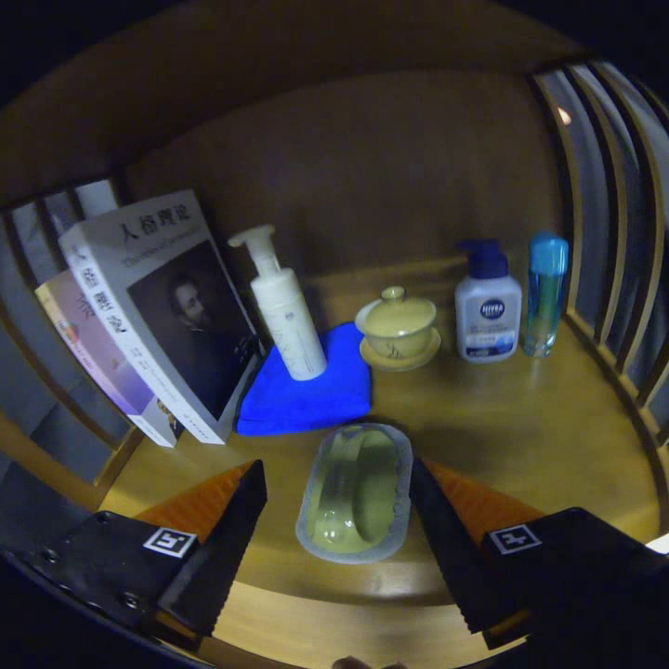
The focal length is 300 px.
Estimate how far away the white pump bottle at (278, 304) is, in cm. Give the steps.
Real size: about 4.3 cm
Edges: (259, 313), (302, 294)
Apparent size = sqrt((302 - 259)^2 + (313 - 294)^2) = 47 px
Distance = focal length * real size / apparent size = 300 * 4.3 / 47 = 27.4 cm
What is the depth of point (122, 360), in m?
0.23
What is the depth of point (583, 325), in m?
0.26
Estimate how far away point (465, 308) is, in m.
0.25
